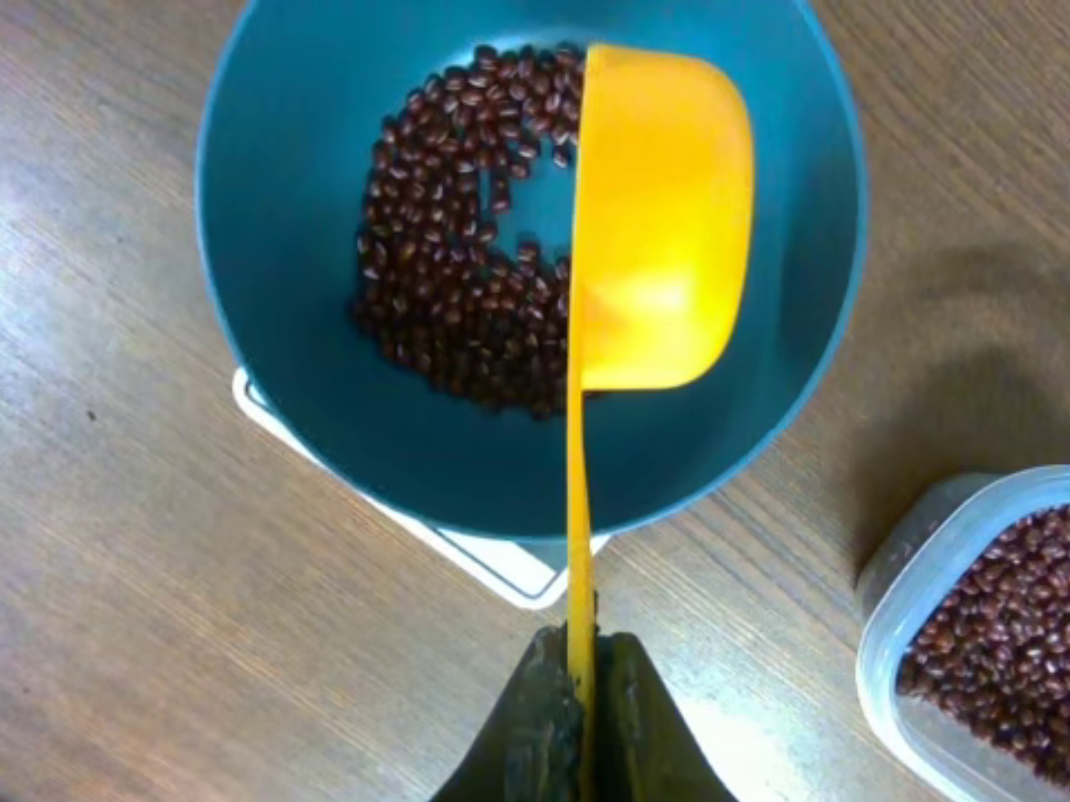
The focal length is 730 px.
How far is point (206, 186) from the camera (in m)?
0.184
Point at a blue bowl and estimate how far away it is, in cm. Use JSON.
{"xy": [258, 213], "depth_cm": 20.2}
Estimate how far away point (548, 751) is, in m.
0.063
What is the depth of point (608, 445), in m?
0.241
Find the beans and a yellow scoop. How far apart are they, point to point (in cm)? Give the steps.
Beans: at (447, 246), depth ≈ 24.2 cm
Yellow scoop: at (660, 224), depth ≈ 12.1 cm
Offset in the image plane ≈ 6.4 cm
Depth offset = 24.2 − 12.1 = 12.1 cm
Straight-line distance = √(offset in the image plane² + depth offset²) = √(6.4² + 12.1²) = 13.7 cm
